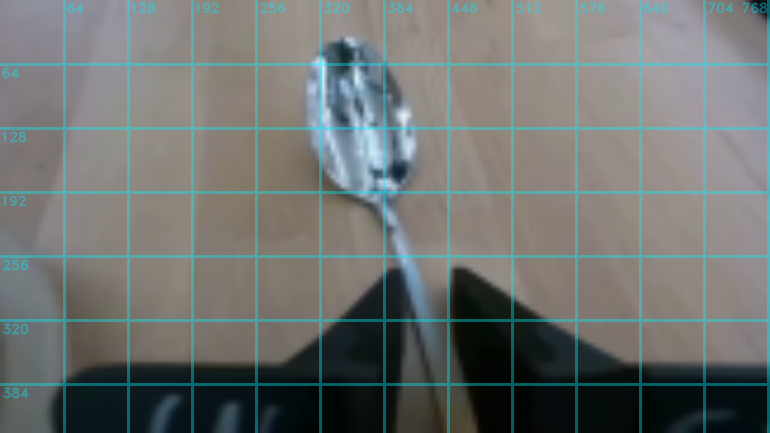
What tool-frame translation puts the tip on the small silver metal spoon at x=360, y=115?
That's 0.018 m left, 0.044 m up and 0.021 m forward.

